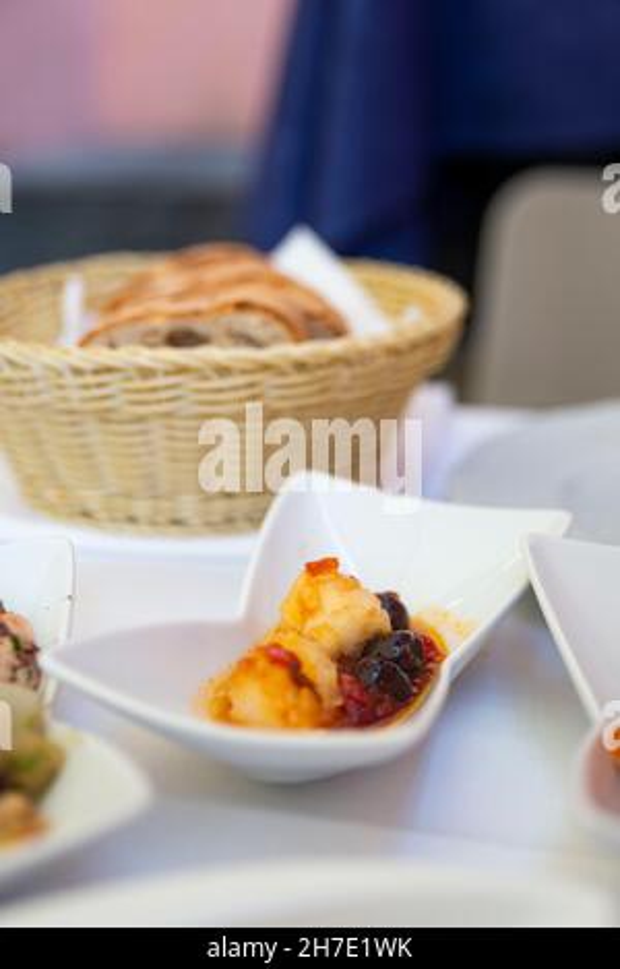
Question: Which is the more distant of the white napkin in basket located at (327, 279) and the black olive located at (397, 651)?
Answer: the white napkin in basket

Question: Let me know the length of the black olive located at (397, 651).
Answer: 17mm

